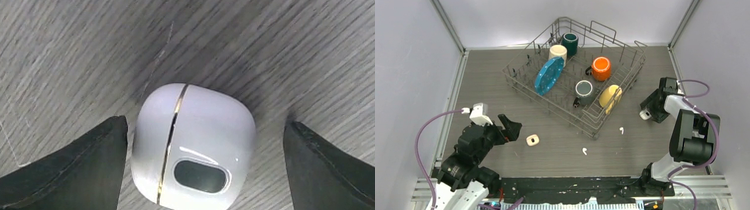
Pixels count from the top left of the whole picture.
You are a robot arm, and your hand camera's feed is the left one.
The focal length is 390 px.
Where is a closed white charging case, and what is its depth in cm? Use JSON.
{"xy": [194, 163], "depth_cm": 13.7}
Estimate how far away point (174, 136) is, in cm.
13.7
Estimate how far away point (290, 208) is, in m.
0.168
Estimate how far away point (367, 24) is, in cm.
12.7
